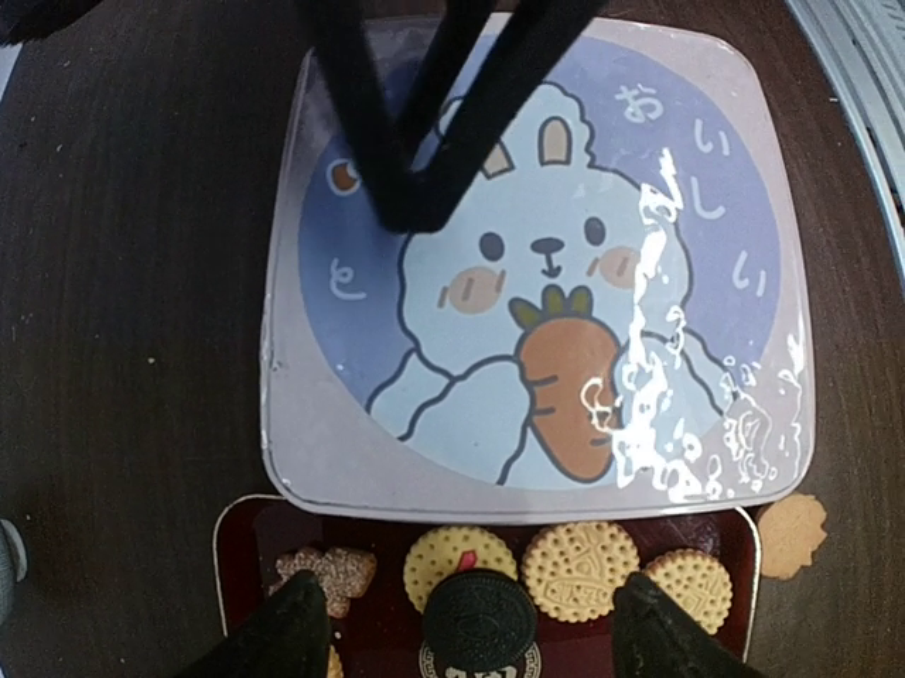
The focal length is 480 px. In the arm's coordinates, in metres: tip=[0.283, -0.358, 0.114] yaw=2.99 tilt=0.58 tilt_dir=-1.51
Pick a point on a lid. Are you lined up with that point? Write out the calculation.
Lid: pixel (588, 352)
Spot straight below the gripper: (502, 510)
Gap right in the picture ≈ 0.029 m
Gap up in the picture ≈ 0.058 m
Picture right, in the arm's axes = (cos(yaw), sin(yaw)) = (cos(2.99), sin(2.99)) = (-0.989, 0.151)
Picture up, in the arm's axes = (-sin(yaw), cos(yaw)) = (-0.151, -0.989)
Move = gap right × picture right + gap up × picture up = 0.029 × (-0.989, 0.151) + 0.058 × (-0.151, -0.989) = (-0.037, -0.053) m
Target = tip + move = (0.283, -0.358) + (-0.037, -0.053) = (0.246, -0.411) m
Distance to move = √((-0.037)² + (-0.053)²) = 0.065 m
Lined up (within 0.02 m)? 0.065 ≥ 0.02, so no
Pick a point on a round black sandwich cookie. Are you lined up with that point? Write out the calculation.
Round black sandwich cookie: pixel (478, 613)
Spot straight below the gripper: (502, 510)
Gap right in the picture ≈ -0.006 m
Gap up in the picture ≈ -0.038 m
Picture right, in the arm's axes = (cos(yaw), sin(yaw)) = (cos(2.99), sin(2.99)) = (-0.989, 0.151)
Picture up, in the arm's axes = (-sin(yaw), cos(yaw)) = (-0.151, -0.989)
Move = gap right × picture right + gap up × picture up = -0.006 × (-0.989, 0.151) + (-0.038) × (-0.151, -0.989) = (0.012, 0.037) m
Target = tip + move = (0.283, -0.358) + (0.012, 0.037) = (0.295, -0.321) m
Distance to move = √(0.012² + 0.037²) = 0.039 m
Lined up (within 0.02 m)? 0.039 ≥ 0.02, so no
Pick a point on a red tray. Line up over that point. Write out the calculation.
Red tray: pixel (378, 639)
Spot straight below the gripper: (502, 510)
Gap right in the picture ≈ -0.055 m
Gap up in the picture ≈ -0.065 m
Picture right, in the arm's axes = (cos(yaw), sin(yaw)) = (cos(2.99), sin(2.99)) = (-0.989, 0.151)
Picture up, in the arm's axes = (-sin(yaw), cos(yaw)) = (-0.151, -0.989)
Move = gap right × picture right + gap up × picture up = -0.055 × (-0.989, 0.151) + (-0.065) × (-0.151, -0.989) = (0.064, 0.056) m
Target = tip + move = (0.283, -0.358) + (0.064, 0.056) = (0.347, -0.302) m
Distance to move = √(0.064² + 0.056²) = 0.085 m
Already lined up (within 0.02 m)? 0.085 ≥ 0.02, so no
